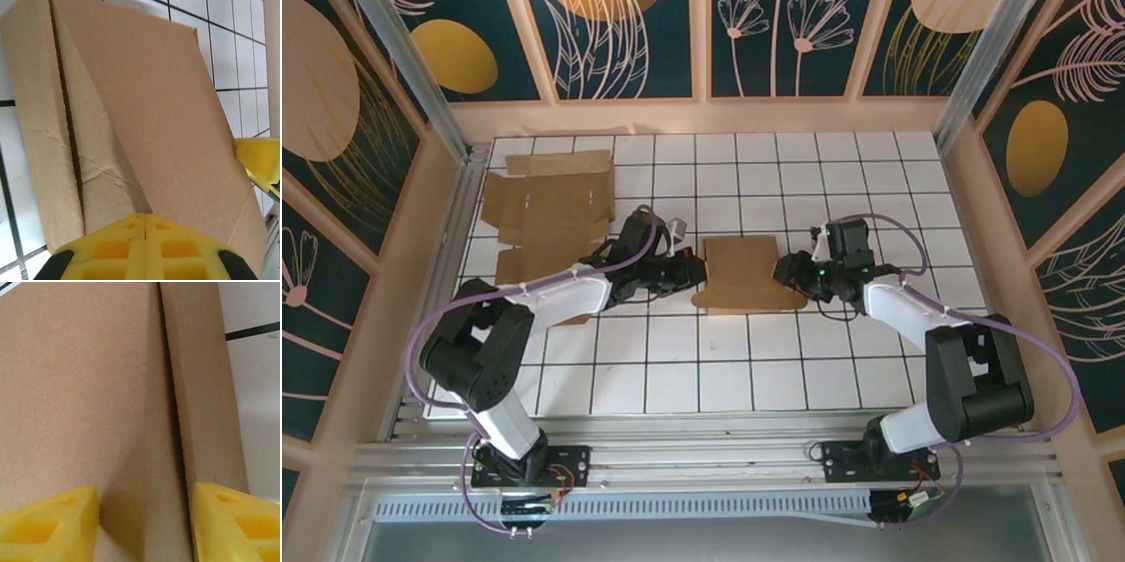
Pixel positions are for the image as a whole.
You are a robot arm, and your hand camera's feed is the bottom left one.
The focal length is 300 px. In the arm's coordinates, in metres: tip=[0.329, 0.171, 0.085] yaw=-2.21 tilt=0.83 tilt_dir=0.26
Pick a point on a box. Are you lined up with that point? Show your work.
Box: pixel (64, 395)
Going straight down, the gripper lands at: (144, 499)
Gap right in the image ≈ -0.040 m
Gap up in the image ≈ 0.034 m
Image right, in the arm's axes = (cos(yaw), sin(yaw)) = (cos(-2.21), sin(-2.21)) = (-0.597, -0.803)
Image up, in the arm's axes = (-sin(yaw), cos(yaw)) = (0.803, -0.597)
Move = gap right × image right + gap up × image up = -0.040 × (-0.597, -0.803) + 0.034 × (0.803, -0.597) = (0.051, 0.012) m
Target = tip + move = (0.329, 0.171) + (0.051, 0.012) = (0.380, 0.183) m
Distance to move = √(0.051² + 0.012²) = 0.052 m
Lined up (within 0.02 m)? 0.052 ≥ 0.02, so no
